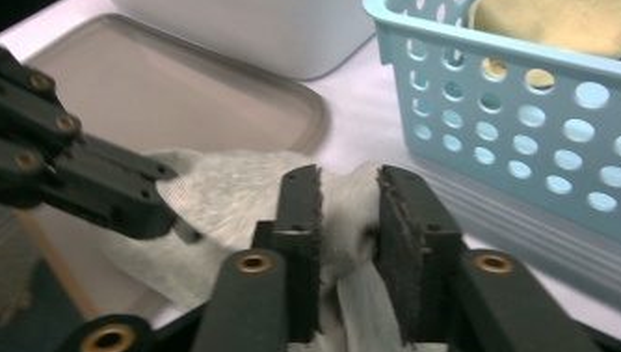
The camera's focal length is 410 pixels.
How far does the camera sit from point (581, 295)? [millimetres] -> 149 millimetres.
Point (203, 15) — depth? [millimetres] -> 278 millimetres.
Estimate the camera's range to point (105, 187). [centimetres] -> 12.8 centimetres.
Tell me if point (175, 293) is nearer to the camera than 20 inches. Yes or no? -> Yes.
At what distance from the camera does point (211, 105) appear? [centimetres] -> 27.6 centimetres.
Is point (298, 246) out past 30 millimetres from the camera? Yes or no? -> Yes.
